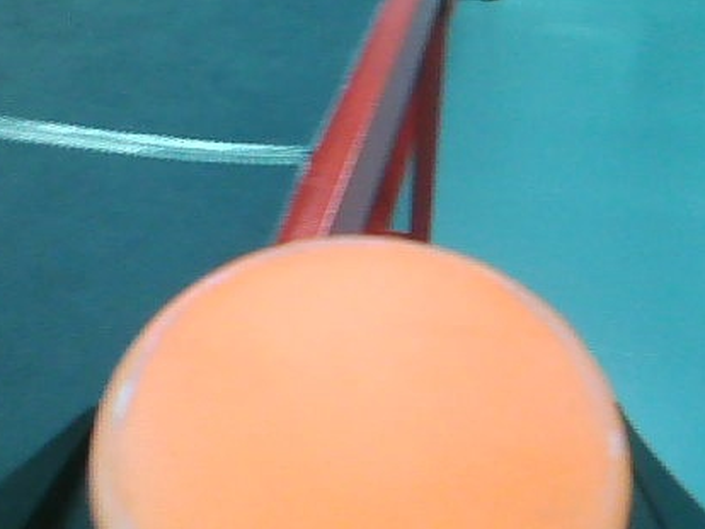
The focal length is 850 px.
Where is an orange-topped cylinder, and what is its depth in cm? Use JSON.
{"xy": [358, 436], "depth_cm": 8.4}
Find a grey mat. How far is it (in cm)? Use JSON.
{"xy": [70, 2], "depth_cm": 91.8}
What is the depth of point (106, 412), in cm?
9.0
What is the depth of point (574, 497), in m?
0.078
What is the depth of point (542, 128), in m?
2.084
